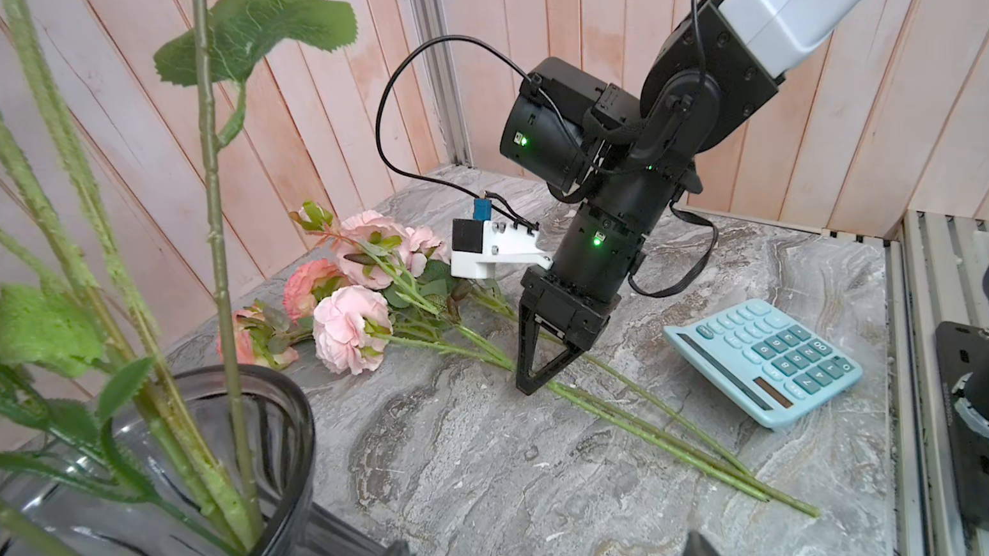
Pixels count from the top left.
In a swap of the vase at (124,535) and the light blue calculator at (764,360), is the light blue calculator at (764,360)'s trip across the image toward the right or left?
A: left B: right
A
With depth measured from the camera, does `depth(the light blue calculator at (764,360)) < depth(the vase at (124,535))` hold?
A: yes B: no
B
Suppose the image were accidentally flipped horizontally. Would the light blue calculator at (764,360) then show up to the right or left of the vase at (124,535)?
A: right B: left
B
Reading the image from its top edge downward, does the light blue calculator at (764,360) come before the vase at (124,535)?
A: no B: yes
B
